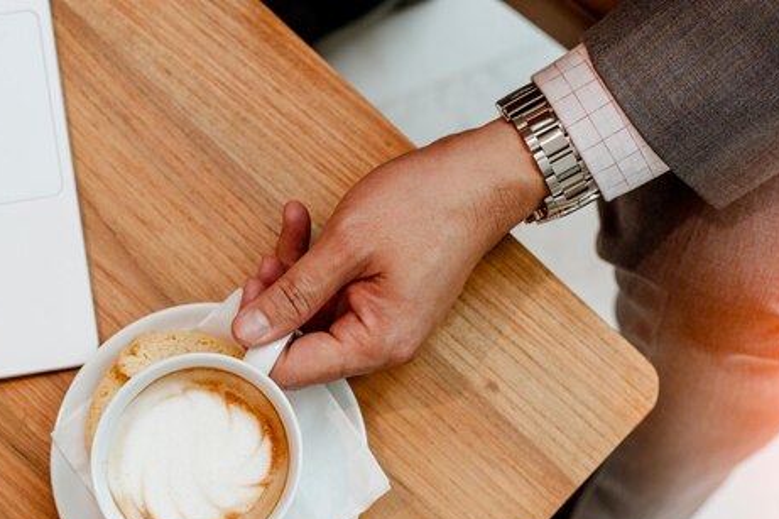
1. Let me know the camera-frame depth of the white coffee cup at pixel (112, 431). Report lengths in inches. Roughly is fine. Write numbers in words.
thirty-four inches
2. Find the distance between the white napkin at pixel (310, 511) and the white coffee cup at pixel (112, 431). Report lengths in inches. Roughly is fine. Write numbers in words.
five inches
